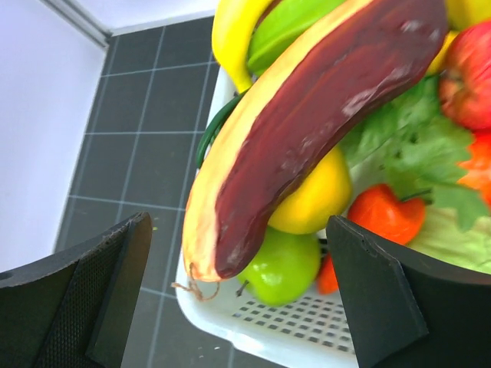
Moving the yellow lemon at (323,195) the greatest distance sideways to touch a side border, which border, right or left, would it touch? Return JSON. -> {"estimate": "left"}
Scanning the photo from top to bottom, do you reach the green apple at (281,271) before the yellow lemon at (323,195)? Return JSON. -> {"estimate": "no"}
